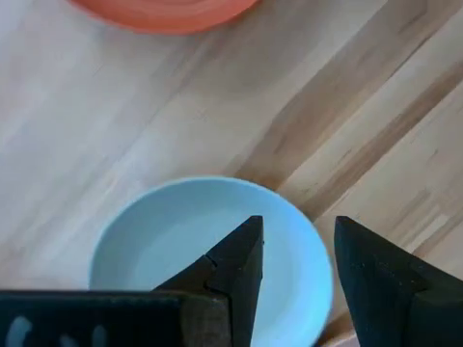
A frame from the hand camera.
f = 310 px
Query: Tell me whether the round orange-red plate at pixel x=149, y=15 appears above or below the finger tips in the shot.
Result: above
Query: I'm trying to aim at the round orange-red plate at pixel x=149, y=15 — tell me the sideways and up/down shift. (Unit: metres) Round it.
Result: left: 0.09 / up: 0.09
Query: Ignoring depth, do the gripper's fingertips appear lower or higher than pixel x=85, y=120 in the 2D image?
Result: lower
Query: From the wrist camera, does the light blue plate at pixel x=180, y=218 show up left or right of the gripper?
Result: left
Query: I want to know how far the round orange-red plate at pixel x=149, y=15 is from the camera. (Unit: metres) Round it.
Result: 0.21
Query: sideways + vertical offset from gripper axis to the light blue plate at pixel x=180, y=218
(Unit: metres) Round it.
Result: left: 0.09 / down: 0.07
